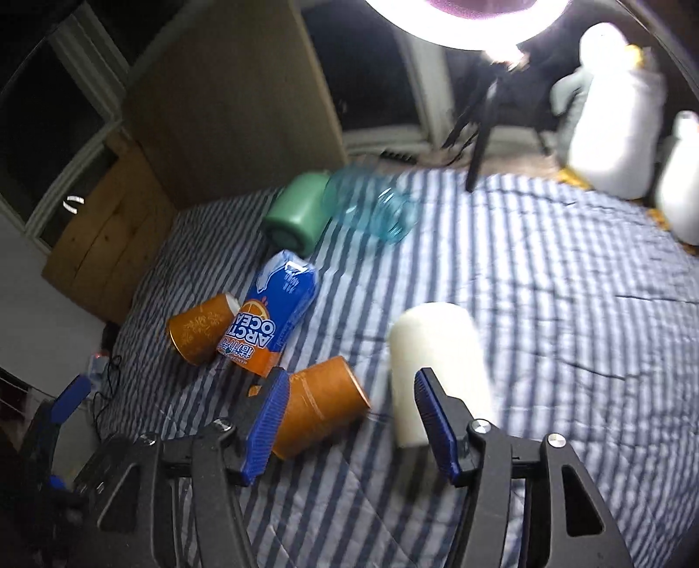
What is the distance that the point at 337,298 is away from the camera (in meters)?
0.311

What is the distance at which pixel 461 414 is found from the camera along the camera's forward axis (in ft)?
0.250

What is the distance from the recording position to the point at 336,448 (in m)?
0.229

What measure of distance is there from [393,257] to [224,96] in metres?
0.420

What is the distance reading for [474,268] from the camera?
10.67 inches

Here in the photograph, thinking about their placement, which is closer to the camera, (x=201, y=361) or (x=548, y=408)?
(x=548, y=408)

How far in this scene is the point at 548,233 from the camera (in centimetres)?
25.5

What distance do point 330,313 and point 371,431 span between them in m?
0.137

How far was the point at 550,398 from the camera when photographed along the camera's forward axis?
0.182m

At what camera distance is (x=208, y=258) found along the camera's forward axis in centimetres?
45.5

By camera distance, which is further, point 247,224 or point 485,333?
point 247,224

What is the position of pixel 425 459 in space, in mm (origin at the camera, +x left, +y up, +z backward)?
(-65, -136, -199)

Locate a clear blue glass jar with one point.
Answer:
(371, 202)

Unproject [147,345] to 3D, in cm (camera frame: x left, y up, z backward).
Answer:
(38.9, -8.2, -40.4)

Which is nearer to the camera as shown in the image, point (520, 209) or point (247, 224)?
point (520, 209)

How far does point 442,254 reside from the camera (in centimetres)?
29.4

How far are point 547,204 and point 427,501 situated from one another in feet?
1.221

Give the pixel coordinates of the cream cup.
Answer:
(437, 372)

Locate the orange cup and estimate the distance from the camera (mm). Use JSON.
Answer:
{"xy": [318, 406], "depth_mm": 200}

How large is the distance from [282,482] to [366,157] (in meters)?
0.528
